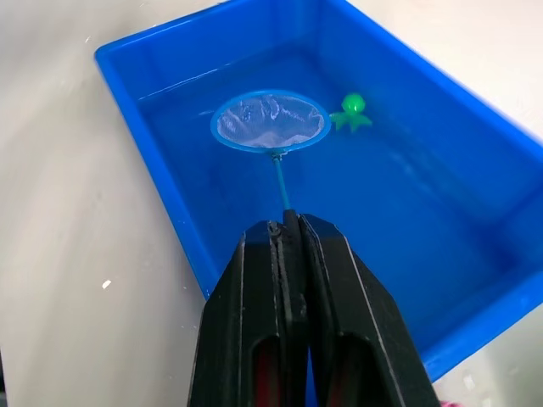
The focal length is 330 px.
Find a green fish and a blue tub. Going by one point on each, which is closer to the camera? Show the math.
Green fish: pixel (353, 105), depth ≈ 24.1 cm
Blue tub: pixel (433, 191), depth ≈ 21.9 cm
Compare the depths: 21.9 < 24.1
Closer: blue tub
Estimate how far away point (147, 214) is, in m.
0.242
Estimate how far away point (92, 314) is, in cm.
21.0
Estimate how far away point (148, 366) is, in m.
0.191
